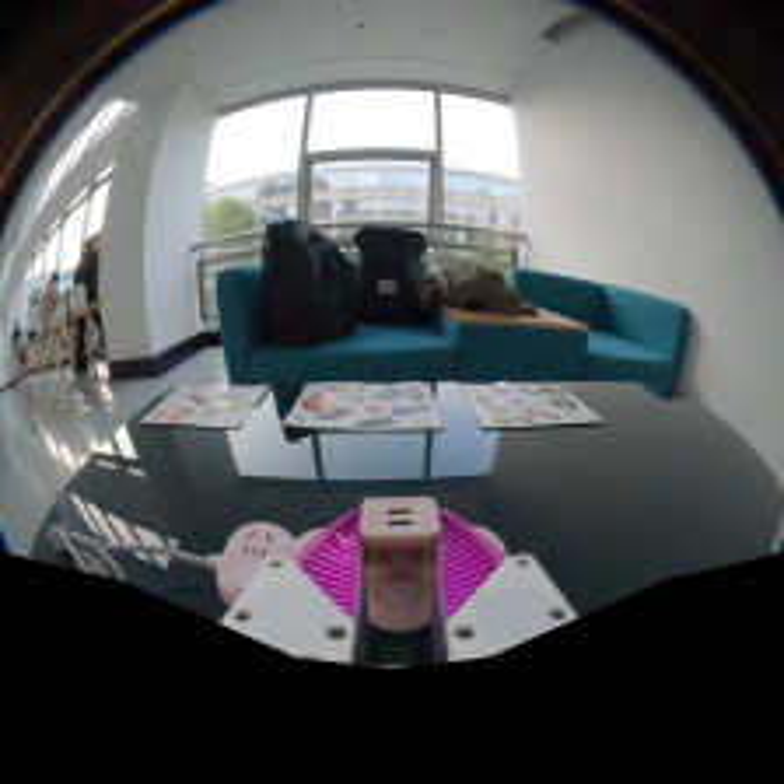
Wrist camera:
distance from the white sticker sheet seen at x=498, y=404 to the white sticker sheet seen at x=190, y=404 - 51.3 centimetres
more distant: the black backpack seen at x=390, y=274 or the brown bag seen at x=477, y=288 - the black backpack
